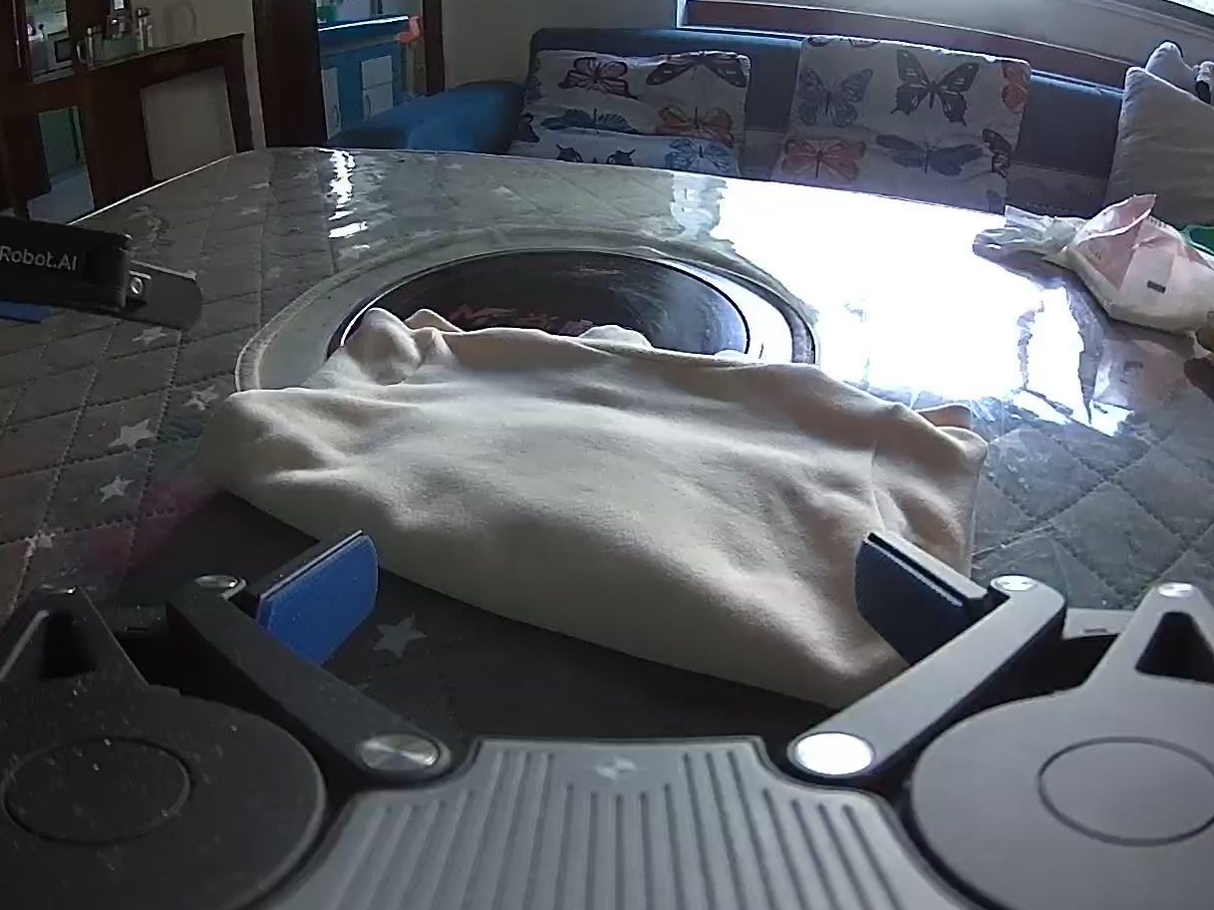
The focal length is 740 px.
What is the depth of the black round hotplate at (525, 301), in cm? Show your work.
Physical size ~ 25.6 cm
Opposite edges: (374, 297), (789, 308)
Size in the image = sqrt((789 - 374)**2 + (308 - 297)**2) = 415 px
Depth = focal length * physical size / size in the image = 740 * 25.6 / 415 = 45.6 cm
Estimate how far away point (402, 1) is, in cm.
381.4
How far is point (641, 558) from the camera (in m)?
0.213
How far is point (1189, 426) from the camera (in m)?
0.309
